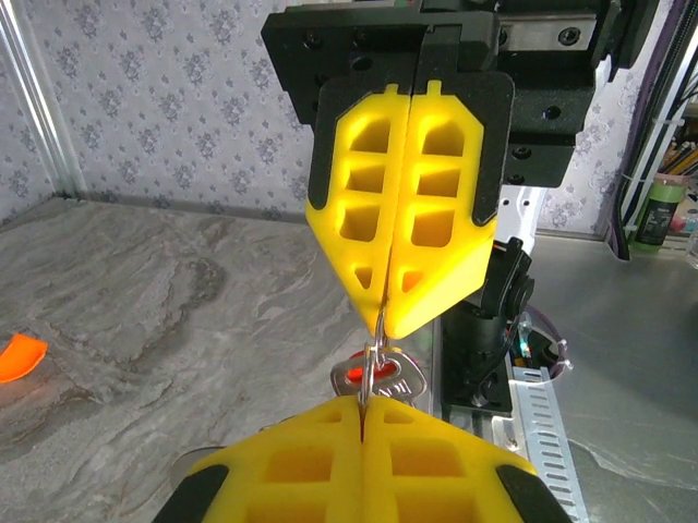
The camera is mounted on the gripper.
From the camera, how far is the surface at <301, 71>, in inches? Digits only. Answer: 5.4
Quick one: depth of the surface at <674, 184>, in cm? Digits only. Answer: 64.9
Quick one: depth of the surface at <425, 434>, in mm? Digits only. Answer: 72
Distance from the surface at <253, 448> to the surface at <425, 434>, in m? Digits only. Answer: 0.029
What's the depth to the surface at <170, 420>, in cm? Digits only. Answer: 40.9
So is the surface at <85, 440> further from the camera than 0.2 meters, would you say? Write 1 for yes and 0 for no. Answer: 1
